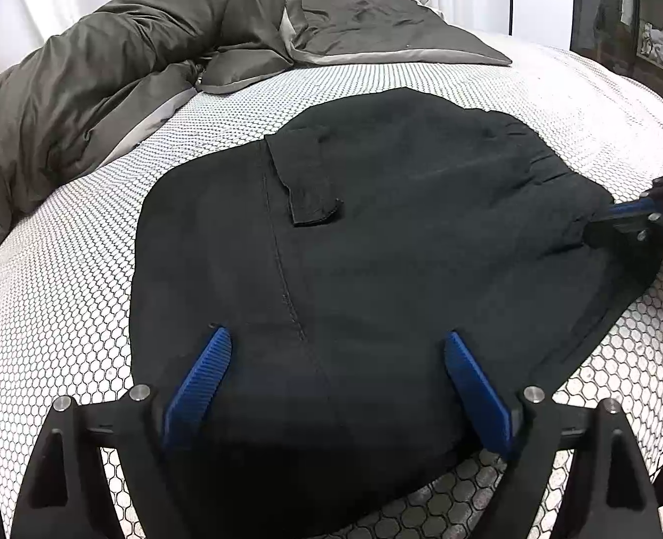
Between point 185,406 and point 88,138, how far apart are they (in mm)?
554

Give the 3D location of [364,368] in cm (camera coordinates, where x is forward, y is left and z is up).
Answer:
(11.3, -1.2, -3.8)

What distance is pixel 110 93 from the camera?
42.2 cm

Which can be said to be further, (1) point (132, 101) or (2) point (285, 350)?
(1) point (132, 101)

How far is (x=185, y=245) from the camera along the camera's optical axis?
17.2cm

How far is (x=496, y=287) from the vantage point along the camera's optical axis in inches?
5.24

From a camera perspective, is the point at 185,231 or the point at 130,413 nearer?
the point at 130,413

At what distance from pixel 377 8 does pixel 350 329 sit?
1.089 meters

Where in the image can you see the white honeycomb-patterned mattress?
(73, 283)

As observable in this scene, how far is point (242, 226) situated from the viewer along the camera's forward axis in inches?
6.87

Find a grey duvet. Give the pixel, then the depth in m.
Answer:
[98,84], 0.394 m

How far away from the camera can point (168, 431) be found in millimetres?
64

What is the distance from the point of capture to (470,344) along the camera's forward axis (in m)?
0.096

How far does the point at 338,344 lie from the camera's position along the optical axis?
0.122m

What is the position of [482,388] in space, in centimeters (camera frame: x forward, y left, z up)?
(7.8, -4.4, -3.6)

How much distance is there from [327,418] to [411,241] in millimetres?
94

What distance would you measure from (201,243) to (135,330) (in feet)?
0.214

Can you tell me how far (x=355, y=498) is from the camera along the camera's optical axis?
0.084m
